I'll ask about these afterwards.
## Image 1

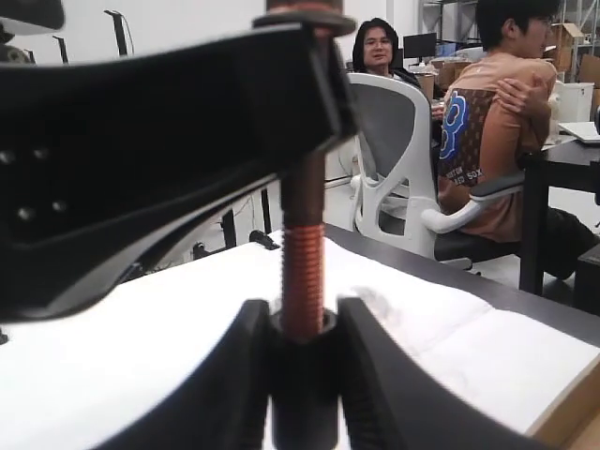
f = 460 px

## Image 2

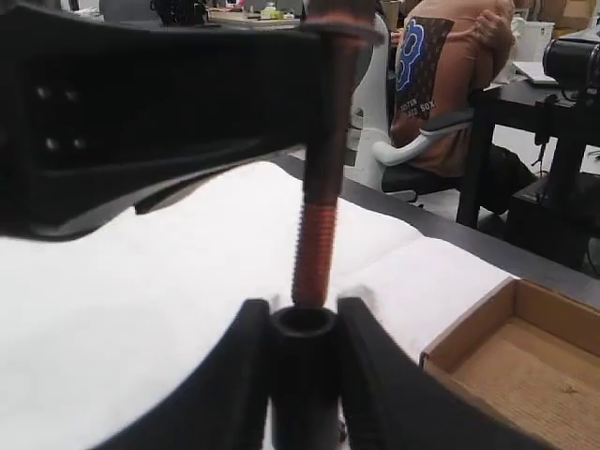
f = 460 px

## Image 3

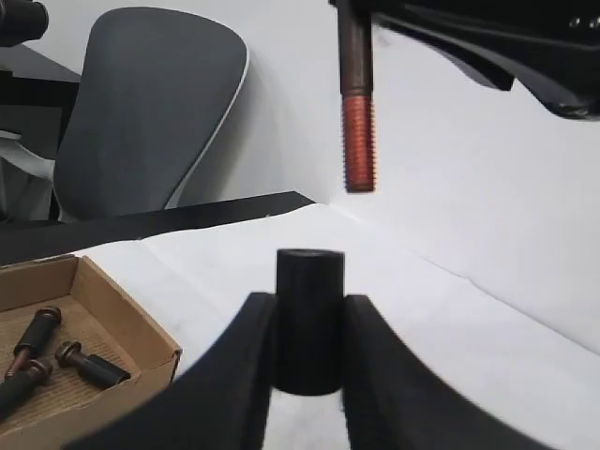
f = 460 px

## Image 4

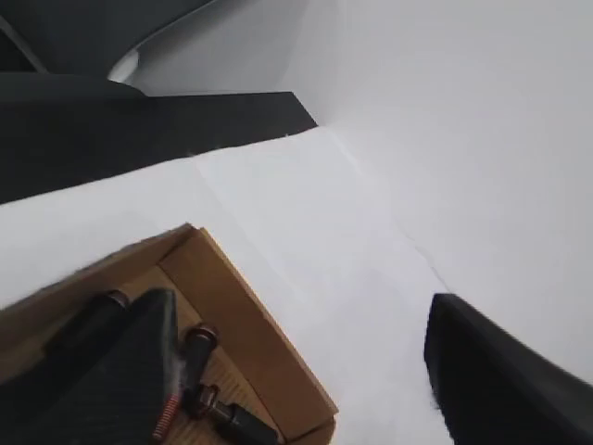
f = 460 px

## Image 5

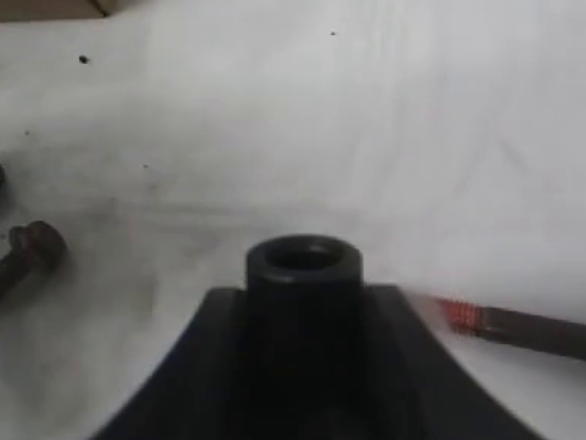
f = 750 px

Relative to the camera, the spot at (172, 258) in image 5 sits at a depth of 26.1 cm.
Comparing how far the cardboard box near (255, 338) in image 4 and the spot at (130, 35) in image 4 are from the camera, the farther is the spot at (130, 35) in image 4.
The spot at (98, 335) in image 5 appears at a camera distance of 26.1 cm.
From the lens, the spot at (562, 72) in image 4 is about 59.1 cm away.
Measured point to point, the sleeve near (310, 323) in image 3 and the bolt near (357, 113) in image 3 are 5.7 cm apart.
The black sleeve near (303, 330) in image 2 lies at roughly 10.6 cm from the camera.
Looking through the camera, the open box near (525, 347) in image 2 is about 41.3 cm away.
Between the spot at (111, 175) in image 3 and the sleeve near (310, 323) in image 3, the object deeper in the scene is the spot at (111, 175) in image 3.
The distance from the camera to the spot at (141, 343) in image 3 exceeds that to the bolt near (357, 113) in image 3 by 24.2 cm.
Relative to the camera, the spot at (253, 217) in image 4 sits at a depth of 42.3 cm.
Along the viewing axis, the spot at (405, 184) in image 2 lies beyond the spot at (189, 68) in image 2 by 149.5 cm.
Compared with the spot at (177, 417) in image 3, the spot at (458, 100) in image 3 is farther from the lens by 58.3 cm.
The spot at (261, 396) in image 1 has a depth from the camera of 9.7 cm.
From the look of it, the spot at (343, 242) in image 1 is 79.9 cm from the camera.
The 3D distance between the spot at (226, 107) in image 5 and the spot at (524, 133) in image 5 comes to 10.4 cm.
